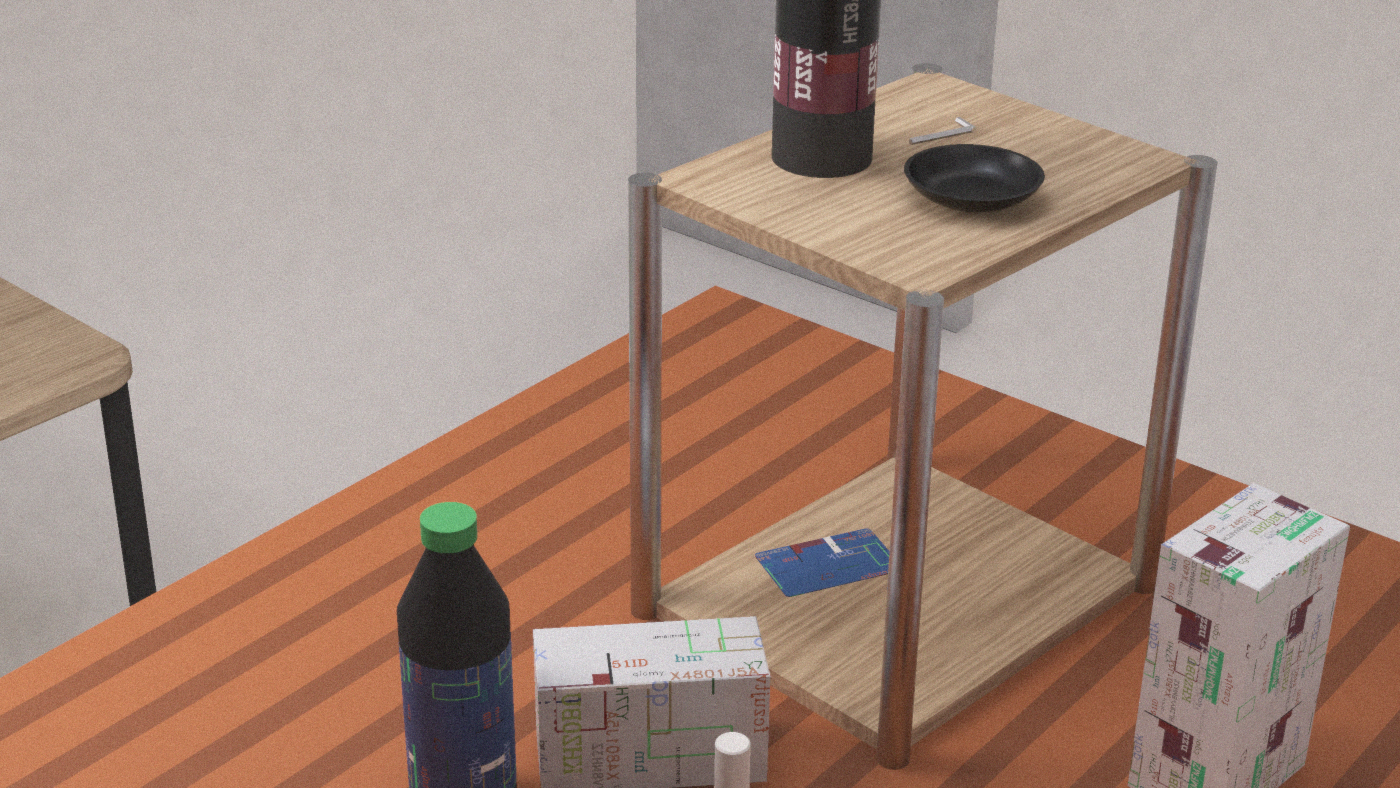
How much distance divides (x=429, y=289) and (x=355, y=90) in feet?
2.67

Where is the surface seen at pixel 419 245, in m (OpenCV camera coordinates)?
(-0.433, -0.229, 3.329)

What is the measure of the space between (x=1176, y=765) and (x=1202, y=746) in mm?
26

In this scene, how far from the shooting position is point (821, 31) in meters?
1.21

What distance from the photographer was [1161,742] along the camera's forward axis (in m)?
1.23

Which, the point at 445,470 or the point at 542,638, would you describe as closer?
the point at 542,638

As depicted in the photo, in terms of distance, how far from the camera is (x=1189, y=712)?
1202mm

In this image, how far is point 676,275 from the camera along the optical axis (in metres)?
3.25

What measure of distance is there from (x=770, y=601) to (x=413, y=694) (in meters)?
0.30

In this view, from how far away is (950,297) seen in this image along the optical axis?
3.749 feet

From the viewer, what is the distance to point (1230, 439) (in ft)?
9.34

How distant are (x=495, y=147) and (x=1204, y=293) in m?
1.22

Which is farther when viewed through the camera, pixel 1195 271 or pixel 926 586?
pixel 926 586

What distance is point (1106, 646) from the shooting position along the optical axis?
4.517ft

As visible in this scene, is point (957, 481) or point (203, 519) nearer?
point (957, 481)

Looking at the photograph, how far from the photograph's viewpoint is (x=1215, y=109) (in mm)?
3847

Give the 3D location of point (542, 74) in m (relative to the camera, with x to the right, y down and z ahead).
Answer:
(-0.289, -0.586, 3.959)
